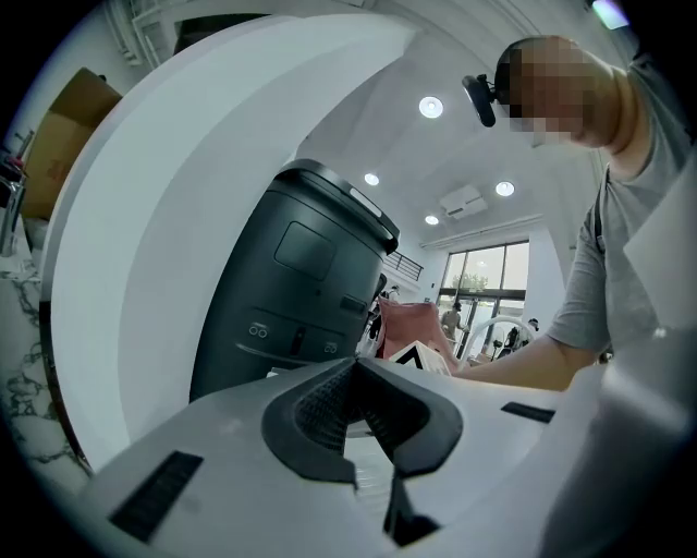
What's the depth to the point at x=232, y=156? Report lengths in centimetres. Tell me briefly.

About 16.9 cm from the camera.

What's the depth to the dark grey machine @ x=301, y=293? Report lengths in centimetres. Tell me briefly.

About 44.9 cm from the camera.

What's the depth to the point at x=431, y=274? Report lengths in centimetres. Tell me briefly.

About 715.9 cm from the camera.

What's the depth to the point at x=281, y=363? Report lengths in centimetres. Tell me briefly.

About 41.7 cm from the camera.

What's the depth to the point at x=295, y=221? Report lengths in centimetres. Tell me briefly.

About 42.9 cm from the camera.

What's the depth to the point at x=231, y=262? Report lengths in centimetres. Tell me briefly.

About 38.1 cm from the camera.

